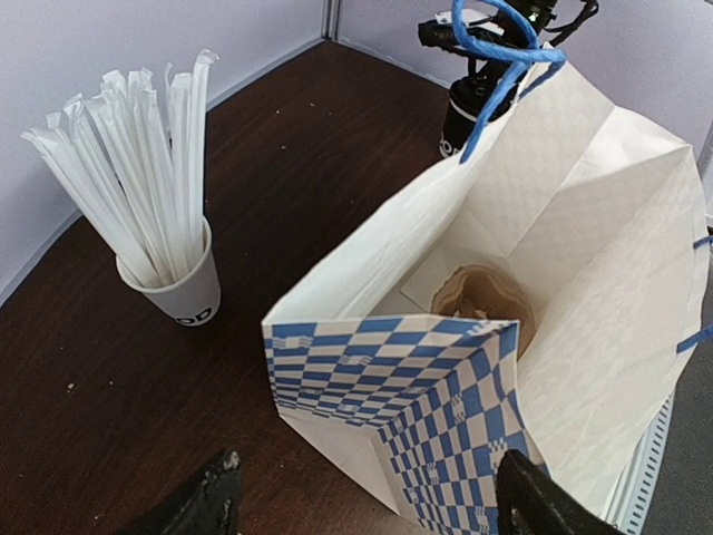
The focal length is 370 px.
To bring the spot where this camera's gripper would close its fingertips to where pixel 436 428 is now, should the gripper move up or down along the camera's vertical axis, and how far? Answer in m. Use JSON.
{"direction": "down", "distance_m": 0.020}

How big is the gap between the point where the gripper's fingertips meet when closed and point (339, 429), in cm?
26.1

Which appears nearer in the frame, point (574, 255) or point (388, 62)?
point (574, 255)

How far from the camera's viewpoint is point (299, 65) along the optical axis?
2.017ft

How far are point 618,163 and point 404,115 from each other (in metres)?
0.411

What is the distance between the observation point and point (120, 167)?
22.7 cm

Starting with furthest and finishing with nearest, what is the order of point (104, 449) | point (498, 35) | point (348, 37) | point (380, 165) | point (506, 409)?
point (348, 37)
point (380, 165)
point (498, 35)
point (104, 449)
point (506, 409)

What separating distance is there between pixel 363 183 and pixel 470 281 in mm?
198

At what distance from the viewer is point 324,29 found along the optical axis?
2.274 feet

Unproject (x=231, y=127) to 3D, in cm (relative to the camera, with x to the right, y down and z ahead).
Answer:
(-20.5, -22.9, 51.2)

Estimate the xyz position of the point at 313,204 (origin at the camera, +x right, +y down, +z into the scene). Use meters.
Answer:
(-0.066, -0.093, 0.459)

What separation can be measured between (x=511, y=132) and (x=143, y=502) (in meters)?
0.475

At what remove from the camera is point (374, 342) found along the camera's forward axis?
11.5 cm

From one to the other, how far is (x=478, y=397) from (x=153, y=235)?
0.283 m

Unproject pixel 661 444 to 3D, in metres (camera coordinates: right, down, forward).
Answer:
(0.392, 0.219, 0.359)

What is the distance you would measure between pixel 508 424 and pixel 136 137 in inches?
10.81

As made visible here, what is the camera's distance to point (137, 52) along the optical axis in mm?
376

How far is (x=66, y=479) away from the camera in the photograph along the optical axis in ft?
0.857

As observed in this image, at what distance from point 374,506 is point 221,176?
0.432 meters

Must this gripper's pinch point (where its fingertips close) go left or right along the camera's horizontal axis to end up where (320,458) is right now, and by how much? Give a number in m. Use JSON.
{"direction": "left", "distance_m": 0.044}

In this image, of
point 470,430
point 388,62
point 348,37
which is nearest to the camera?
point 470,430

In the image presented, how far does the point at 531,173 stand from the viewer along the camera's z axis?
0.285m

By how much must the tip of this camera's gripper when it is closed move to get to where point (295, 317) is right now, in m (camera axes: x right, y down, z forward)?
(-0.021, -0.042, 0.011)

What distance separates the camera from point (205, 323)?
14.49 inches

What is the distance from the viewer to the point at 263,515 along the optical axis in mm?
289

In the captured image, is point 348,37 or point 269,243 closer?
point 269,243

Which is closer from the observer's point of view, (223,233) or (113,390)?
(113,390)
